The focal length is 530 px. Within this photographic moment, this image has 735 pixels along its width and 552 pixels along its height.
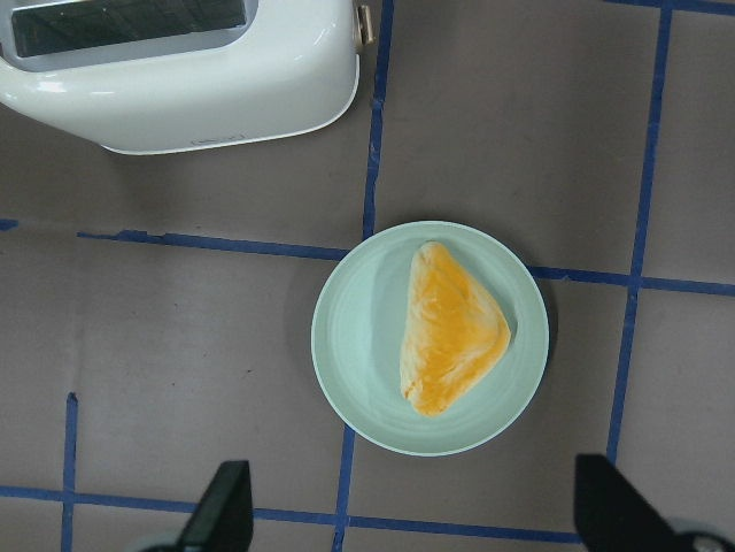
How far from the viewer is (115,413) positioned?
18.61 inches

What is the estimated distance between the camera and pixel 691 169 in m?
0.46

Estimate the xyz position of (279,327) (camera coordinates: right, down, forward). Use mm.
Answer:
(-79, 45, 469)

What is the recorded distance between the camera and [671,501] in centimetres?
48.4

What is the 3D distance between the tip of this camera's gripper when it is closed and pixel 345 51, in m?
0.26

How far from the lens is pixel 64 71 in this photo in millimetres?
292

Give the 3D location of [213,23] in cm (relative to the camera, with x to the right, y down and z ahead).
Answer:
(-9.3, -14.9, 31.5)

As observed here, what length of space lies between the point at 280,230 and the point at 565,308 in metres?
0.26

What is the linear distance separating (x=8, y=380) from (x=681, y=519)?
61.8cm

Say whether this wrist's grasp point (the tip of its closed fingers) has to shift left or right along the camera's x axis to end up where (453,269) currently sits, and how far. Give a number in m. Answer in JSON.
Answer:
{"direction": "right", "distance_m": 0.056}

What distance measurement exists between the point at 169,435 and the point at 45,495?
0.13 m

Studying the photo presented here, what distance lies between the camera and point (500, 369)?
1.525 ft

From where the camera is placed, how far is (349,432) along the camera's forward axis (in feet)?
1.56

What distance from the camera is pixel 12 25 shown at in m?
0.29

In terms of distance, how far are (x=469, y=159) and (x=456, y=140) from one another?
1.9 cm

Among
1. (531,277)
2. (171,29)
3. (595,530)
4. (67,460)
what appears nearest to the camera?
(595,530)

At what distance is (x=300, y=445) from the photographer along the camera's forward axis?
477 mm

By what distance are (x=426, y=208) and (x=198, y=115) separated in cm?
20.4

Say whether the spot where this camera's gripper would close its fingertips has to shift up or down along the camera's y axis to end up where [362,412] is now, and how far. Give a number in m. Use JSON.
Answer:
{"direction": "down", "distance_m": 0.061}

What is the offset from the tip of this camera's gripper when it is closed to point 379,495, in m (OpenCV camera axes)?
(-0.003, 0.139, 0.320)

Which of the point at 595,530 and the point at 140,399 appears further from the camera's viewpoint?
the point at 140,399

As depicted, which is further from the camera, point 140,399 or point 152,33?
point 140,399

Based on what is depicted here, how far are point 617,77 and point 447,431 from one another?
1.110 feet

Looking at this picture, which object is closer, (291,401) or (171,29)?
(171,29)

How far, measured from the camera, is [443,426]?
1.541 feet

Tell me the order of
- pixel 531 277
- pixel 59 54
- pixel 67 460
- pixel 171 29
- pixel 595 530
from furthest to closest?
pixel 67 460
pixel 531 277
pixel 171 29
pixel 59 54
pixel 595 530

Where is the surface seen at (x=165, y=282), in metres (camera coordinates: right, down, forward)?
(-0.177, 0.005, 0.465)
